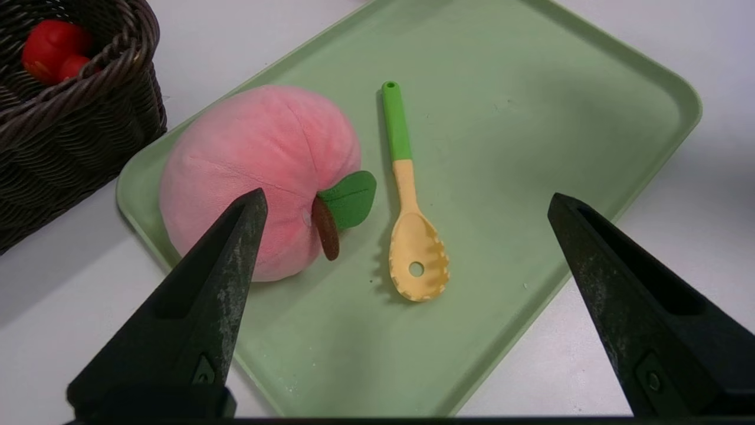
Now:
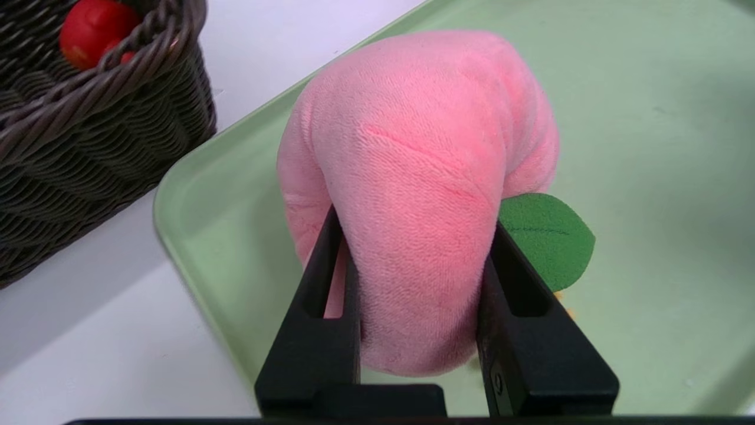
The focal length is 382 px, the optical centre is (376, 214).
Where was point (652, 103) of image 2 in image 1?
[505, 97]
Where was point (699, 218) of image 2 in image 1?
[535, 176]
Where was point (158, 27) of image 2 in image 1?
[123, 45]
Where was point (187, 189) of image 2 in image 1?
[144, 178]
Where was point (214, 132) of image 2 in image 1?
[165, 130]
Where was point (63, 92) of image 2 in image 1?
[51, 94]
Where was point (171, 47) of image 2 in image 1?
[134, 60]
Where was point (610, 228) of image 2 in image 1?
[475, 187]
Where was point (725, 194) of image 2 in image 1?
[552, 159]
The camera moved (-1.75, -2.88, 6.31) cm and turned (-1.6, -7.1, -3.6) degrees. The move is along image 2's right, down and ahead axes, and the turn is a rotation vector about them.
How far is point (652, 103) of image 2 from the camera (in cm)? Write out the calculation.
Same point in image 1: (505, 97)
Lens distortion: small
Corrected for the turn = (505, 97) rotated by (1.6, 7.1, 3.6) degrees = (570, 89)
Disparity in x = 570 − 652 = -82 px
Pixels from centre = 570 − 376 = 194 px
Depth = (focal length × move right − pixels from centre × move ahead) ÷ disparity = (382 × (-1.75) − 194 × 6.31) ÷ (-82) = (-668.5 − 1224.14) ÷ (-82) = -1892.64 ÷ (-82) = 23.1 cm
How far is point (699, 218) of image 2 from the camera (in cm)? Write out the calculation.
Same point in image 1: (535, 176)
Lens distortion: small
Corrected for the turn = (535, 176) rotated by (1.6, 7.1, 3.6) degrees = (597, 175)
Disparity in x = 597 − 699 = -102 px
Pixels from centre = 597 − 376 = 221 px
Depth = (focal length × move right − pixels from centre × move ahead) ÷ disparity = (382 × (-1.75) − 221 × 6.31) ÷ (-102) = (-668.5 − 1394.51) ÷ (-102) = -2063.01 ÷ (-102) = 20.2 cm
